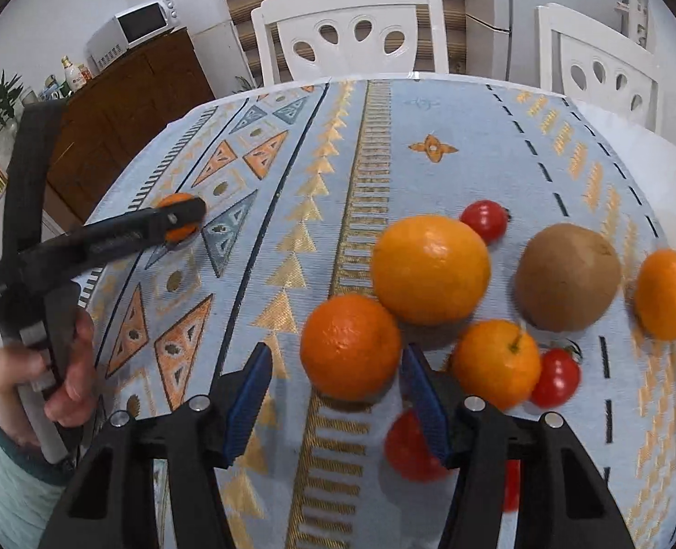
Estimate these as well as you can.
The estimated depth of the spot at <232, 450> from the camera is 6.3 centimeters.
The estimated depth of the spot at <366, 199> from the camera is 19.9 centimeters.
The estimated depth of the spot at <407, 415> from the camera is 10.1 centimeters.
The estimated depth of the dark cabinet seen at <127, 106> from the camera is 84.5 centimeters.
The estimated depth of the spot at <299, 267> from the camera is 17.7 centimeters.
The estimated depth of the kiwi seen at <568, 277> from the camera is 9.4 centimeters.
